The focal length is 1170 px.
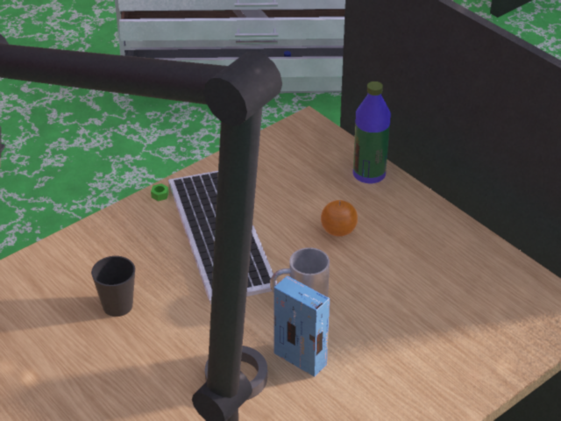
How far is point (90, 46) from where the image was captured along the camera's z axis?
397.5 centimetres

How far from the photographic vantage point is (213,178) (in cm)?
238.0

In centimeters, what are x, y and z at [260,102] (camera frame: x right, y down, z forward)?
(-2.3, -12.4, 133.8)

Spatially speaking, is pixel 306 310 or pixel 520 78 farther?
pixel 520 78

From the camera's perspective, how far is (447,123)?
2419 millimetres

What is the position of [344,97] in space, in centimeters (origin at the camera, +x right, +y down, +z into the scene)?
(14.7, -25.7, 266.7)

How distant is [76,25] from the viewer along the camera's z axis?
4072mm

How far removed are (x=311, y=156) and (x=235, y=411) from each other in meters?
0.829

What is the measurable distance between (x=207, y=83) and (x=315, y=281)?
792mm

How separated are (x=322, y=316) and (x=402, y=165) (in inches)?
30.13

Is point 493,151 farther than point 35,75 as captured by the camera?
Yes

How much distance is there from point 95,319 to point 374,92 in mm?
688

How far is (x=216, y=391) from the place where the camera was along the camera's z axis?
1718mm

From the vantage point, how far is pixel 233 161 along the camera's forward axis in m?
1.404

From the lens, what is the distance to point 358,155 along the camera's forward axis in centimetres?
235.9

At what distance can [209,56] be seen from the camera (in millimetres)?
3743

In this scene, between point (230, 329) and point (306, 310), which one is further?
point (306, 310)
